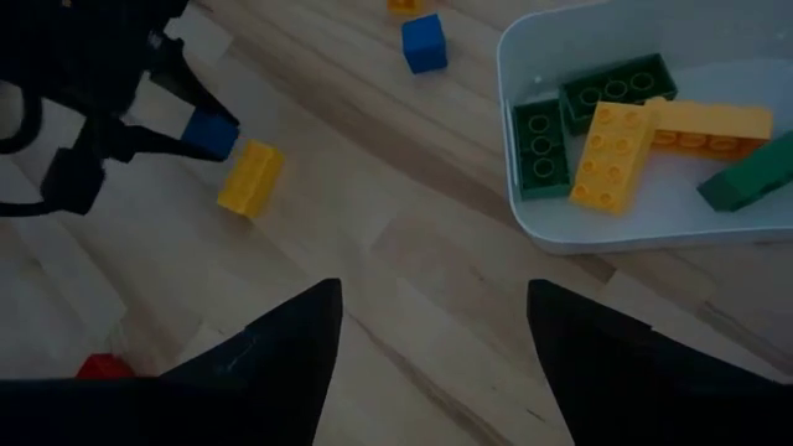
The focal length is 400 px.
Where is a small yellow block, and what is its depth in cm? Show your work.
Location: (243, 197)
Edge pixels: (235, 212), (268, 146)
Size in pixels = √((268 - 235)² + (212 - 146)²) = 74 px
True size ≈ 6.4 cm
Distance = focal length × true size / size in pixels = 400 × 6.4 / 74 = 34.6 cm
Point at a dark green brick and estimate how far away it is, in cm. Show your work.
Location: (543, 169)
Edge pixels: (536, 103), (546, 197)
Size in pixels = √((546 - 536)² + (197 - 103)²) = 95 px
True size ≈ 6.7 cm
Distance = focal length × true size / size in pixels = 400 × 6.7 / 95 = 28.2 cm
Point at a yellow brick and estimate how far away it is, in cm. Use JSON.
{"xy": [720, 131], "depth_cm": 23.0}
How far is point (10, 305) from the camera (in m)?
0.425
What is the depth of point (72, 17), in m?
0.222
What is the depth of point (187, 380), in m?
0.056
